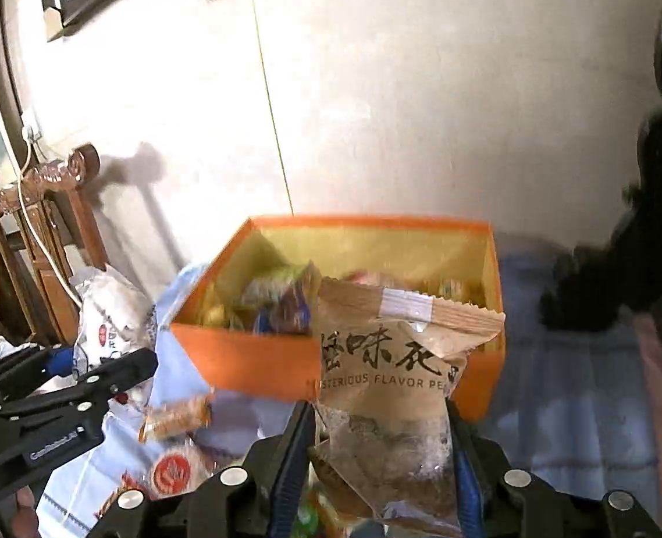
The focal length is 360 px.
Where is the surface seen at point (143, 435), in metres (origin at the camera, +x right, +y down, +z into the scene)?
(-0.231, 0.185, 0.353)

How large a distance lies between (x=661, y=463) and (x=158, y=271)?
0.921 metres

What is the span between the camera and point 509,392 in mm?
339

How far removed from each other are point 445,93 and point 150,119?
0.449 meters

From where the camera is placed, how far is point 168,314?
21.61 inches

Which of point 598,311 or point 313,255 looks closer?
point 598,311

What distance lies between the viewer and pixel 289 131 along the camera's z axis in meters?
0.457

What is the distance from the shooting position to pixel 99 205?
67.4cm

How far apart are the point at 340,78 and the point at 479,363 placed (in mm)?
351

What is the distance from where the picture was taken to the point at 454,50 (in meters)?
0.330

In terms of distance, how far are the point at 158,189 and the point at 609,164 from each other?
69.7 centimetres

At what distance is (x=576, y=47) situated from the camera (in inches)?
10.63

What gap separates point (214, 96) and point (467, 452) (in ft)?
1.700

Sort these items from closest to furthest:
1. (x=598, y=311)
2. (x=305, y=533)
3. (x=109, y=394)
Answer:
(x=109, y=394) → (x=305, y=533) → (x=598, y=311)

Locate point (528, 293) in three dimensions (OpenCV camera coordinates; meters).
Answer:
(0.270, 0.028, 0.441)

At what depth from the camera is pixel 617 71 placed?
262 mm

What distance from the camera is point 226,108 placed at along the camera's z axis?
460 millimetres

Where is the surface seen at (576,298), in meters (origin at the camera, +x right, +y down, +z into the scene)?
(0.293, 0.027, 0.360)

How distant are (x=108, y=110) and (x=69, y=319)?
0.470 meters

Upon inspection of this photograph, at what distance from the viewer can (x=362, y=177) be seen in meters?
0.468

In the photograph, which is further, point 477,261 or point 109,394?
point 477,261

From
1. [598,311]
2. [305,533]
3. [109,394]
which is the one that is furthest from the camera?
[598,311]

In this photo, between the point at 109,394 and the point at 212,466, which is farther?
the point at 212,466
